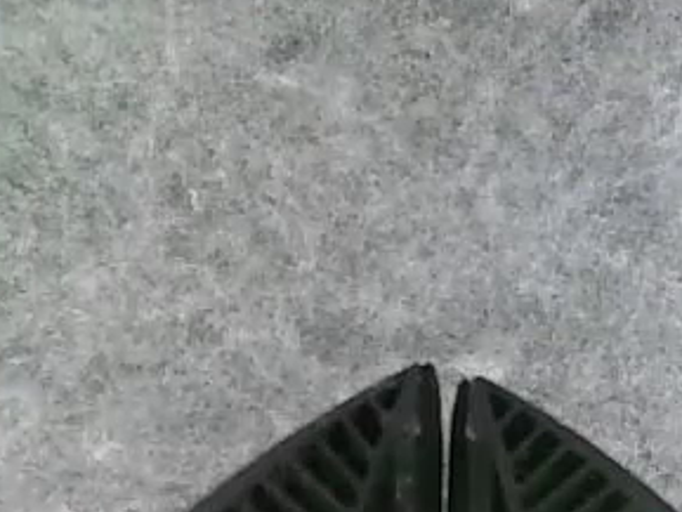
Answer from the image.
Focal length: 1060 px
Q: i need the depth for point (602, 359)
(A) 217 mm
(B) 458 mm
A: A
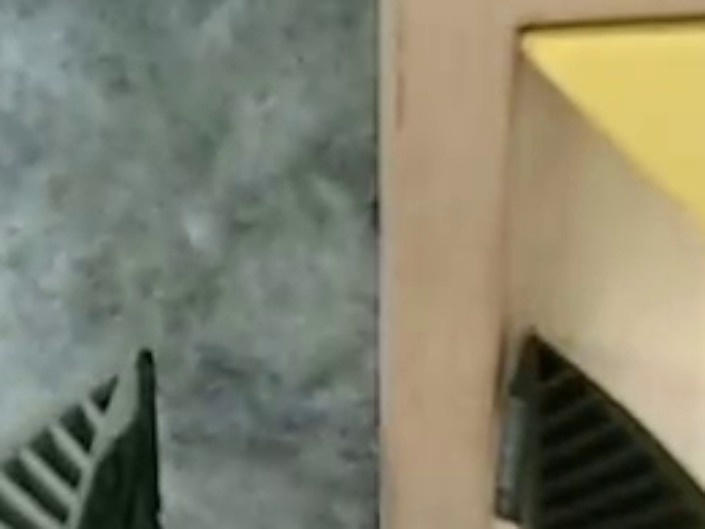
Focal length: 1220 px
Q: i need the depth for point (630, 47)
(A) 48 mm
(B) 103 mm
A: B
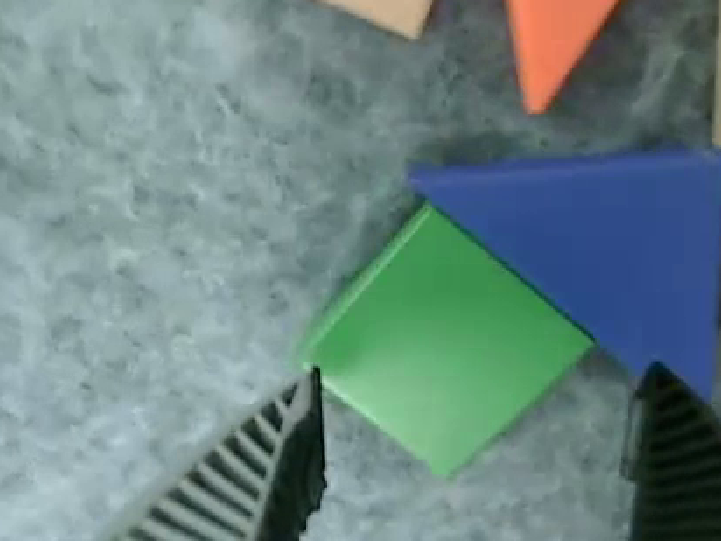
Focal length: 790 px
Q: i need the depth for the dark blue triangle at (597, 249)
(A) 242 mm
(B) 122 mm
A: B
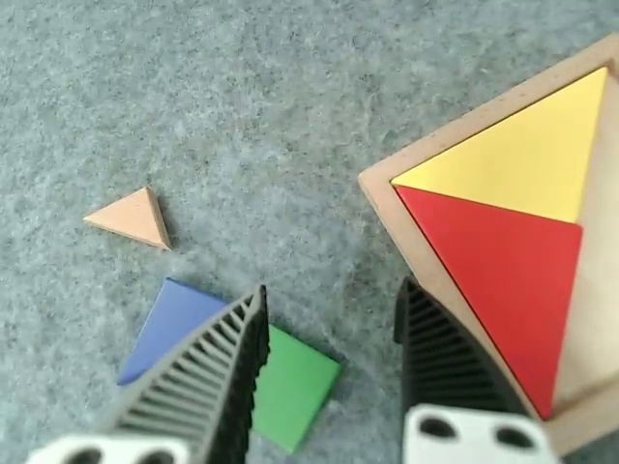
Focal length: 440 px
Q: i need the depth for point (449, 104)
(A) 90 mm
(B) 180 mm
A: B
